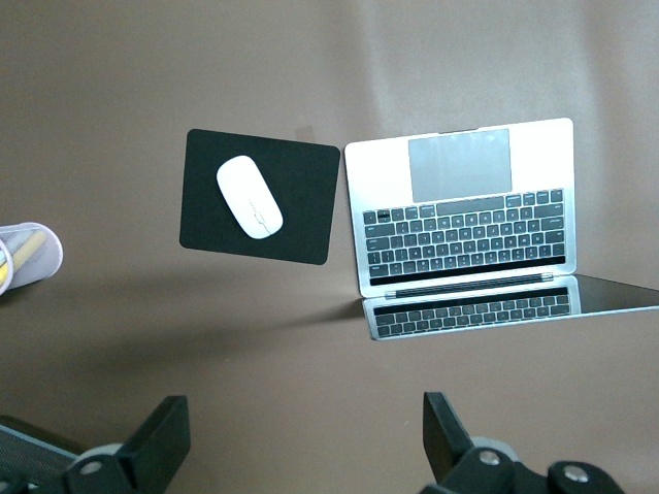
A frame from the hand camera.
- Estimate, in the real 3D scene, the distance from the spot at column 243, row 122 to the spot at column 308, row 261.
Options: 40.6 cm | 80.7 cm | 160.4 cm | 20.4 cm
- 20.4 cm
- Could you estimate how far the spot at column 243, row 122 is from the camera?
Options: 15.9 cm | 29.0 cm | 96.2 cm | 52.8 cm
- 52.8 cm
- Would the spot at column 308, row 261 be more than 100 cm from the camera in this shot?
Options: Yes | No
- No
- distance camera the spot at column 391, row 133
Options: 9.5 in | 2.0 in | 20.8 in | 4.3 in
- 20.8 in
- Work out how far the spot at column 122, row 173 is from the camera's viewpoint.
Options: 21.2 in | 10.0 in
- 21.2 in
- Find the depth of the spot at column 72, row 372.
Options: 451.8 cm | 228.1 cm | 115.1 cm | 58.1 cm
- 58.1 cm
